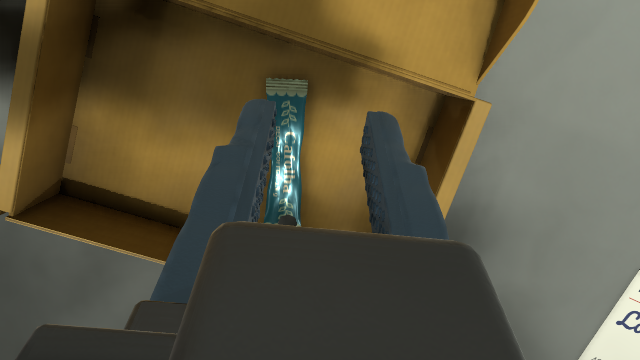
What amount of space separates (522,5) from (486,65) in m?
0.027

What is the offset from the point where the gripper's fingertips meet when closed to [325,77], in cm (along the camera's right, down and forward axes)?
(0.3, -3.6, 7.6)

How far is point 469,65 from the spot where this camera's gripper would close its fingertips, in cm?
8.2

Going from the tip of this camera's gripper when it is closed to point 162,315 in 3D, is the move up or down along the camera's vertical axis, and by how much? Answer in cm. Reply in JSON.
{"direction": "down", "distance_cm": 4.2}

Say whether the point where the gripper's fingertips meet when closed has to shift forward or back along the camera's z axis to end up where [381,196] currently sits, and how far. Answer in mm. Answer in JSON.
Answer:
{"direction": "back", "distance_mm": 46}

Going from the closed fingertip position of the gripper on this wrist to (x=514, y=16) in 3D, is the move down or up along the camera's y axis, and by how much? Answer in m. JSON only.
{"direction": "up", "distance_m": 0.047}

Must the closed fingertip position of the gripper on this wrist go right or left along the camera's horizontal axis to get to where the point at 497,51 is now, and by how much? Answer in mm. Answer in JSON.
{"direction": "right", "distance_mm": 76}

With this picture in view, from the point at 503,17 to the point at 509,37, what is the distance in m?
0.018

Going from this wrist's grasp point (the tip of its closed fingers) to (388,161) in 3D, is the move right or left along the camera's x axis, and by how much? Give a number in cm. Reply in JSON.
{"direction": "right", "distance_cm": 2.1}

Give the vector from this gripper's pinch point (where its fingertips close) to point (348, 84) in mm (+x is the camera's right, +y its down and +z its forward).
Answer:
(16, -32, 77)

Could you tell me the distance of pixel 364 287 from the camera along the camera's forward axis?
0.044 meters

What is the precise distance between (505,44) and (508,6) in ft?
0.070

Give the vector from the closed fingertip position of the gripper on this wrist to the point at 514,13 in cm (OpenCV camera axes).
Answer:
(8.0, -4.9, 1.7)

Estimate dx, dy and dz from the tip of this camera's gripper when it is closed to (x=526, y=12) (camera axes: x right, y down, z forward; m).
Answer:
(0.080, -0.045, 0.007)

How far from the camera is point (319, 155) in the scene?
25.4cm

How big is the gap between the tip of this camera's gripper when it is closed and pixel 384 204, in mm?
60

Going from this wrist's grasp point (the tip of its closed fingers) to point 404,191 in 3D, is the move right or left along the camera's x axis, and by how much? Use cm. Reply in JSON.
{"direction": "right", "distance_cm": 2.2}

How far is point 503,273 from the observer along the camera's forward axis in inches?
10.89

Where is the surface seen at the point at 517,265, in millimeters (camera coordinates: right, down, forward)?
(122, 53, 276)

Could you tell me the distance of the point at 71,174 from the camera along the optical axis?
0.253 meters
